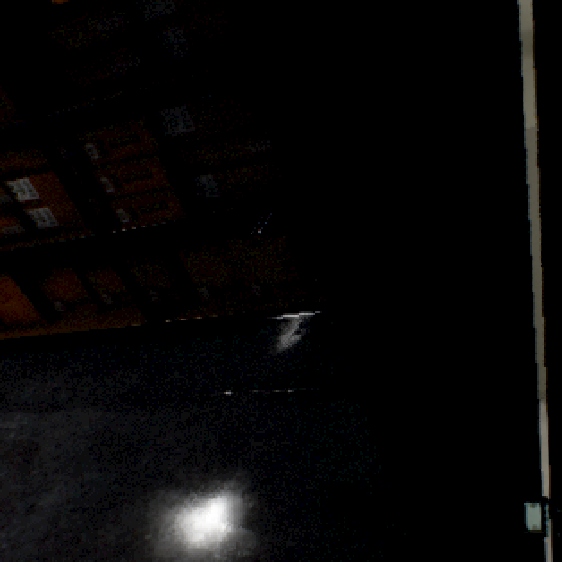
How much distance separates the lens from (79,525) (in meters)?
1.79

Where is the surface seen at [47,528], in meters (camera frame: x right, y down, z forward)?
(-0.75, 0.81, 1.82)

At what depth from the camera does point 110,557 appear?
1633 mm

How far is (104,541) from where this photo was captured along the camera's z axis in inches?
66.7

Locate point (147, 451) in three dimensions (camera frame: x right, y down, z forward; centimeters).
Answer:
(-46, 61, 197)

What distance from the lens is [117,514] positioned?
177cm

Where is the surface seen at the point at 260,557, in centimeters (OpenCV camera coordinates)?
(-6, 76, 146)

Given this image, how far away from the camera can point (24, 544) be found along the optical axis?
1796 millimetres

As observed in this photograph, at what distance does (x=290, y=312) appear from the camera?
2.23 metres

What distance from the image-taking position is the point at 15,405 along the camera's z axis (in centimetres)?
250

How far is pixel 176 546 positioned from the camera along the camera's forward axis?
1.58 metres

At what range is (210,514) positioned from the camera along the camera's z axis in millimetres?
1642
